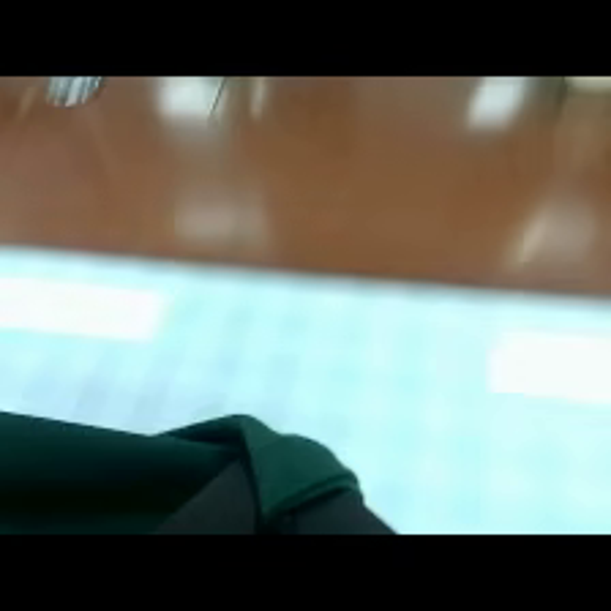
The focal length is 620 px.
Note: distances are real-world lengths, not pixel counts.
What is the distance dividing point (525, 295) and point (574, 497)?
277 mm

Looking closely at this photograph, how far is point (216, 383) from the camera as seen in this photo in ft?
2.622

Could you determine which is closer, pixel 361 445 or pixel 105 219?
pixel 361 445

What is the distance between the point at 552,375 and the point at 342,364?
0.826 feet

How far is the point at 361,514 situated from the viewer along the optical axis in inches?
5.58

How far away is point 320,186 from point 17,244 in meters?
0.484

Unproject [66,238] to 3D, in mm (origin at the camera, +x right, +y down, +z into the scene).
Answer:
(-311, -158, 981)

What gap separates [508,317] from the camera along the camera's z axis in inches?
31.89

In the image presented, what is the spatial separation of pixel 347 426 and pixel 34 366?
1.404 ft

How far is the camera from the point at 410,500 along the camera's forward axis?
67.9 centimetres

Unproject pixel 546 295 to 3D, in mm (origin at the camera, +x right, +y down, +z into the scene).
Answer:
(369, -57, 822)

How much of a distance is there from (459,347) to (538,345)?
0.096m

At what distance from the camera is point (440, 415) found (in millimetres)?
739

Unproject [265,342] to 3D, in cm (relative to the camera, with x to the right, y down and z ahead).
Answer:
(0.1, 0.4, 82.9)

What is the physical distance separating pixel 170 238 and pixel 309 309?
0.841ft

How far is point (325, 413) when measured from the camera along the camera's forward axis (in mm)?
757

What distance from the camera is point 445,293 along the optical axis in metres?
0.843

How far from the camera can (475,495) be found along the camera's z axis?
2.210 feet

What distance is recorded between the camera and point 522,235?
2.878 feet

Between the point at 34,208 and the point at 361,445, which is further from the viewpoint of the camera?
the point at 34,208
